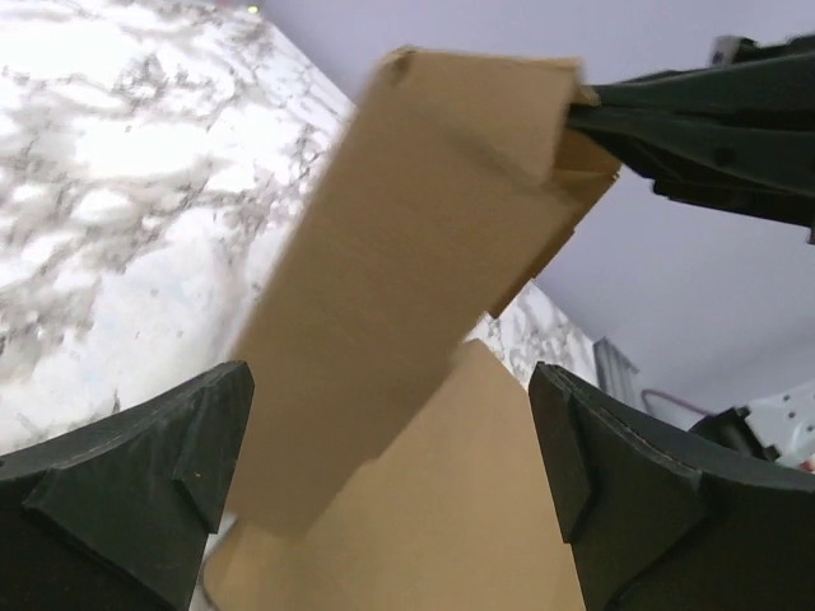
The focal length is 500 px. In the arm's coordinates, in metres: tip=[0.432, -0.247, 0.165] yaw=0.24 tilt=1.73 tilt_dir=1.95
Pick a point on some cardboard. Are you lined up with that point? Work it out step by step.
Cardboard: at (456, 185)
Where the gripper would land if it went straight down: (183, 556)
Gap right in the image ≈ -0.006 m, after correcting for the viewing angle (in raw pixels, the point is right of the landing spot)
Gap up in the image ≈ 0.054 m
Image right, in the arm's axes = (cos(yaw), sin(yaw)) = (cos(0.24), sin(0.24)) = (0.971, 0.238)
Image up, in the arm's axes = (-sin(yaw), cos(yaw)) = (-0.238, 0.971)
Move = gap right * image right + gap up * image up = -0.006 * (0.971, 0.238) + 0.054 * (-0.238, 0.971) = (-0.019, 0.051) m
Goal = tip + move = (0.432, -0.247) + (-0.019, 0.051) = (0.413, -0.196) m
Length of the move = sqrt((-0.019)^2 + 0.051^2) = 0.054 m
Lined up (within 0.02 m)? 0.054 >= 0.02, so no
